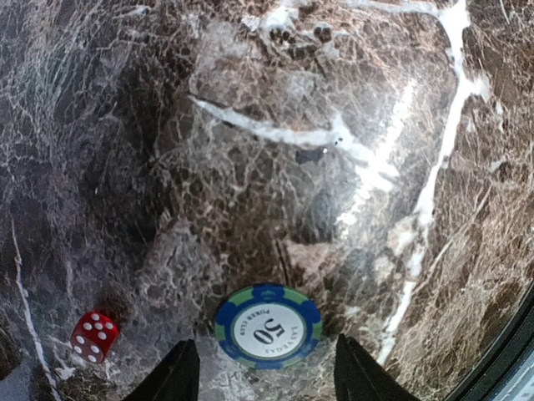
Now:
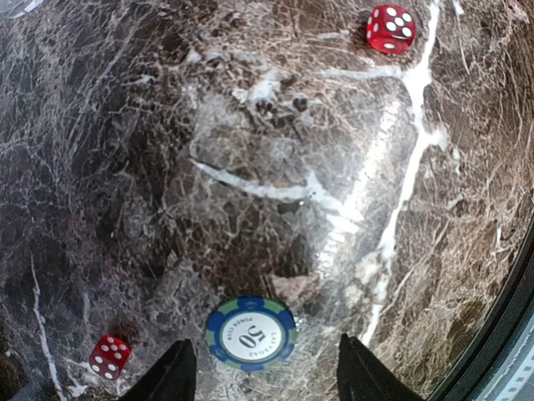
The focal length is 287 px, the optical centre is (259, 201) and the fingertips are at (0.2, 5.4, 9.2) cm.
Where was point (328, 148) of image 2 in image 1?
[357, 86]
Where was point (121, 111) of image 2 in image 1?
[111, 46]
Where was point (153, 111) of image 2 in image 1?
[148, 43]
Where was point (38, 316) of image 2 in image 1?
[21, 289]
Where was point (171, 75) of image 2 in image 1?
[170, 3]
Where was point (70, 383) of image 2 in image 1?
[57, 364]
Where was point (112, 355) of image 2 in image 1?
[95, 335]
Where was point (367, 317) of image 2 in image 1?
[398, 296]
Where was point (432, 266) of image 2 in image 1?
[472, 238]
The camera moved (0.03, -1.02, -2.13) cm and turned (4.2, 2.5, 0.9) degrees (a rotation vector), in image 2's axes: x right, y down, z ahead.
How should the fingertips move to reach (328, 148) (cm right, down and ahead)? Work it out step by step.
Same point in image 1: (357, 86)
Lens distortion: too large to triangulate
Depth ≈ 10.7 cm
Right of the camera = (x - centre x) · depth / focal length = (328 - 259) · 10.7 / 287 = 2.6 cm
Down from the camera = (y - centre y) · depth / focal length = (148 - 201) · 10.7 / 287 = -2.0 cm
From the fingertips = (right, down, depth) - fingertips = (2.6, -2.0, 10.7) - (0.2, 5.4, 9.2) = (2.4, -7.4, 1.5) cm
Would closing now pinch that exact spot? no
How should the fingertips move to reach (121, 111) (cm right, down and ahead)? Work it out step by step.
Same point in image 1: (111, 46)
Lens distortion: too large to triangulate
Depth ≈ 10.2 cm
Right of the camera ≈ -5.5 cm
Down from the camera ≈ -3.6 cm
From the fingertips = (right, down, depth) - fingertips = (-5.5, -3.6, 10.2) - (0.2, 5.4, 9.2) = (-5.7, -9.0, 1.0) cm
Would closing now pinch that exact spot? no
